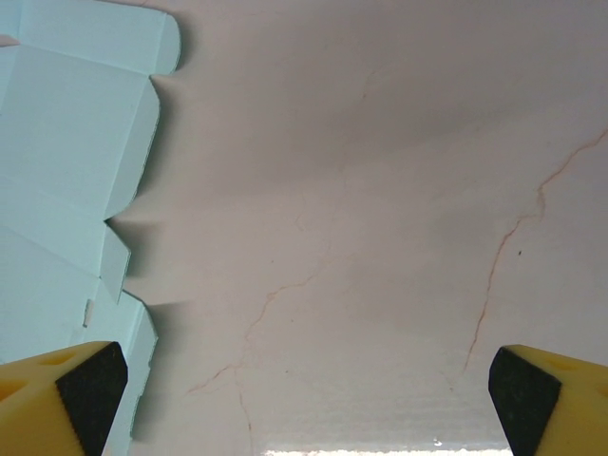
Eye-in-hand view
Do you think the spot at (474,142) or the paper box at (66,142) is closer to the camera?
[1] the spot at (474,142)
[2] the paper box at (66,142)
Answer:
[1]
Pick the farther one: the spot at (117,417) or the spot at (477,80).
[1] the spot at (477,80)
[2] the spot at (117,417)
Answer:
[2]
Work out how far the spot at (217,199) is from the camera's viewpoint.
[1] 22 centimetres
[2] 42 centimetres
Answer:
[1]
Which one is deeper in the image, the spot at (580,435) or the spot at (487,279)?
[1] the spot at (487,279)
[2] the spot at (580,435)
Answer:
[1]
